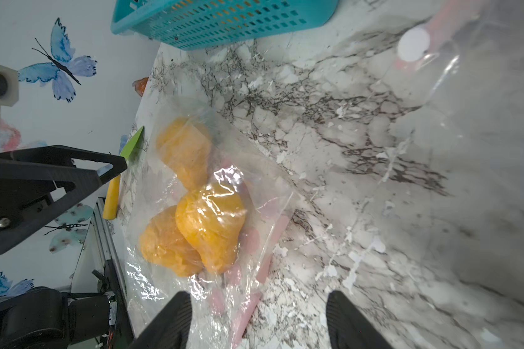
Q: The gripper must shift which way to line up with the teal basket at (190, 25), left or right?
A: Left.
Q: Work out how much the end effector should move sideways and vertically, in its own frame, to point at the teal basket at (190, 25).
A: Left 3.0 inches / up 5.3 inches.
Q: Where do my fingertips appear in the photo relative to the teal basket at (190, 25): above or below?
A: Below.
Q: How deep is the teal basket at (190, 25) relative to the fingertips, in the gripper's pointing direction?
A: About 9.3 inches.
